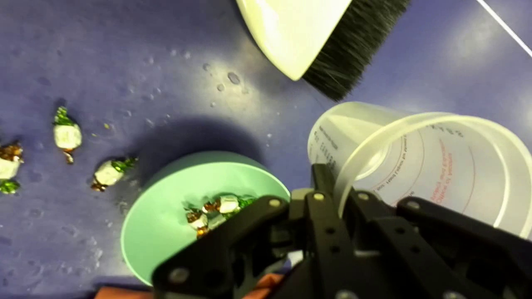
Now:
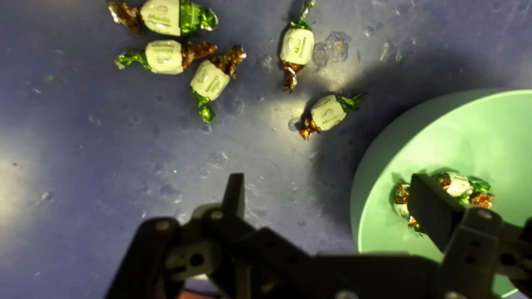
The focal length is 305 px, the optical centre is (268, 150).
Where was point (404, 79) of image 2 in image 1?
[168, 142]
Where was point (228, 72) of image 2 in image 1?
[13, 160]
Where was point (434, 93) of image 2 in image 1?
[195, 147]
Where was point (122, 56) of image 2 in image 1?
out of view
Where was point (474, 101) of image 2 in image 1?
[178, 173]
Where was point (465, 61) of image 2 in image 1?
[211, 125]
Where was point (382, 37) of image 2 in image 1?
[138, 118]
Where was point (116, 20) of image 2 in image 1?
out of view
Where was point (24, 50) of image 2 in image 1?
out of view
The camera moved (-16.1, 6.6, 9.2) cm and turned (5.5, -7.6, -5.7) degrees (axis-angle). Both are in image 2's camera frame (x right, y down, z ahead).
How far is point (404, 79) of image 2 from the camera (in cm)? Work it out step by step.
Same point in image 1: (168, 142)
Lens distortion: small
Corrected for the turn = (168, 142) rotated by (-5.5, 7.6, 5.7) degrees = (211, 163)
Disparity in x = 211 - 404 = -193 px
Pixels from centre = 211 - 268 = -57 px
Depth = (focal length · move right - pixels from centre · move ahead) / disparity = (305 · (-16.1) - (-57) · 9.2) / (-193) = (-4910.5 - (-524.4)) / (-193) = -4386.1 / (-193) = 22.7 cm
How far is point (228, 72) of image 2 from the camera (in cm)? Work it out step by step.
Same point in image 1: (13, 160)
Lens distortion: small
Corrected for the turn = (13, 160) rotated by (-5.5, 7.6, 5.7) degrees = (73, 166)
Disparity in x = 73 - 228 = -155 px
Pixels from centre = 73 - 268 = -195 px
Depth = (focal length · move right - pixels from centre · move ahead) / disparity = (305 · (-16.1) - (-195) · 9.2) / (-155) = (-4910.5 - (-1794)) / (-155) = -3116.5 / (-155) = 20.1 cm
